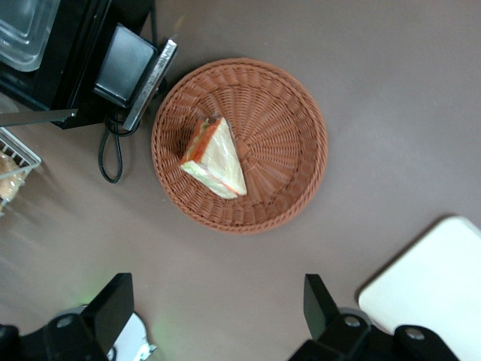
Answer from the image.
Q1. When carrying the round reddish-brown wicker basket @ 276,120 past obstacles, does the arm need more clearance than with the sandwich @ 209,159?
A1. yes

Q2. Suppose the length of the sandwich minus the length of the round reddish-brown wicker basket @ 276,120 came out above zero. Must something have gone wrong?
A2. yes

